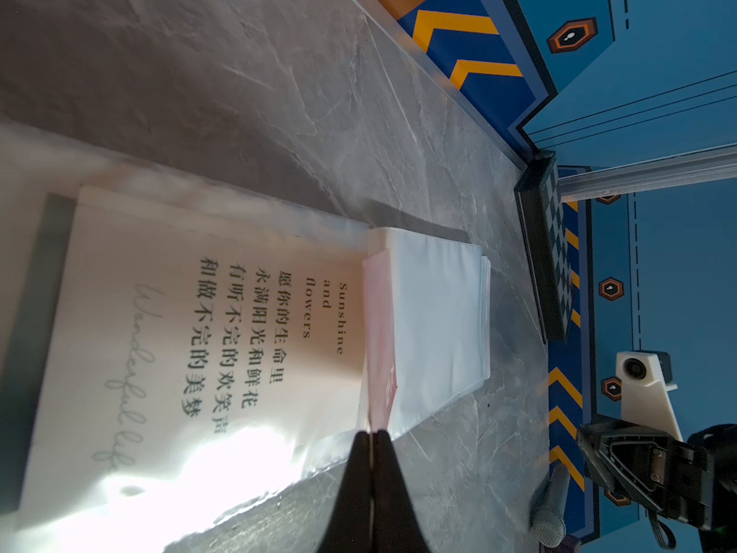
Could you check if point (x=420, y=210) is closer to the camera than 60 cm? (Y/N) Y
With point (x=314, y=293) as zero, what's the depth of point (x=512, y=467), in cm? 29.8 cm
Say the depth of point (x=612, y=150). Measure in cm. 56.6 cm
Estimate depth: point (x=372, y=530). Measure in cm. 6.3 cm
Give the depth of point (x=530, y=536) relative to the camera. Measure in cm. 53.5 cm
